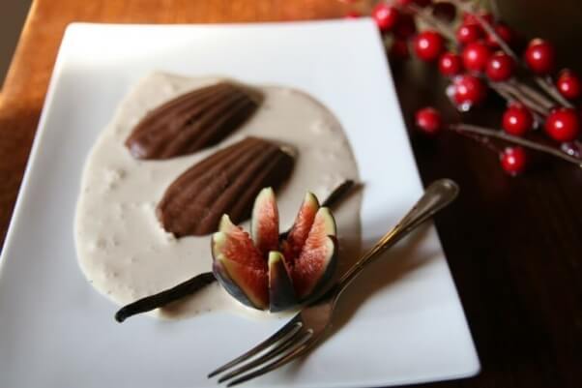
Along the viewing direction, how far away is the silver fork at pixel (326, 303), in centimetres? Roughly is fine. 43
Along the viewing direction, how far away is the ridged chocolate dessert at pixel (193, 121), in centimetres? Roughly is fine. 50
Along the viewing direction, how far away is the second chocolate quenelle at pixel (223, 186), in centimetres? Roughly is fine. 47
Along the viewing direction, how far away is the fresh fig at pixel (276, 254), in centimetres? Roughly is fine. 41
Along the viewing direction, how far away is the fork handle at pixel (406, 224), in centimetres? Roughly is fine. 45
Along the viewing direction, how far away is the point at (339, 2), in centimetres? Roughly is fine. 61
